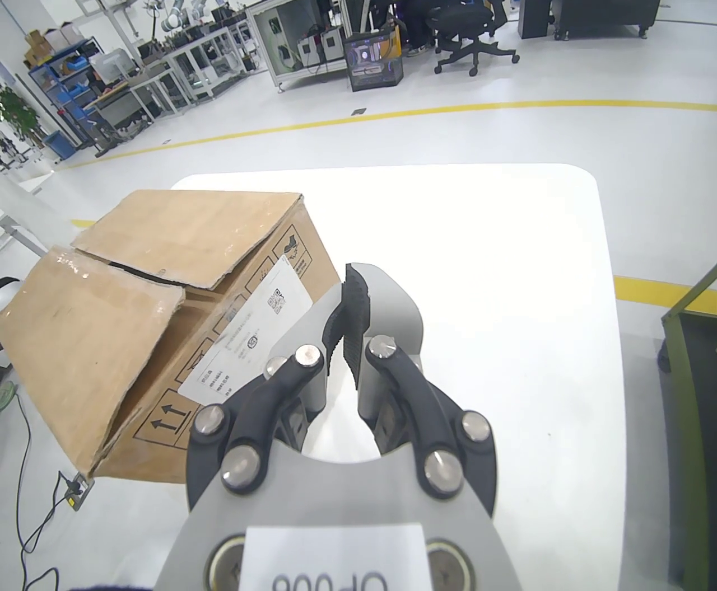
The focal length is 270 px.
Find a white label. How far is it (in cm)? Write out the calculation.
Pixel: (235, 360)
Opposite edges: (201, 404), (298, 279)
Size in the image = sqrt((298 - 201)^2 + (404 - 279)^2) = 158 px
Real size ≈ 12.9 cm
Distance = focal length * real size / size in the image = 270 * 12.9 / 158 = 22.0 cm
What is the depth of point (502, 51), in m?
2.114
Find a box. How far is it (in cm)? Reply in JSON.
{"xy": [110, 320], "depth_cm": 19.6}
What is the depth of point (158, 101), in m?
4.168
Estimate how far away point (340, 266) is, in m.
0.402
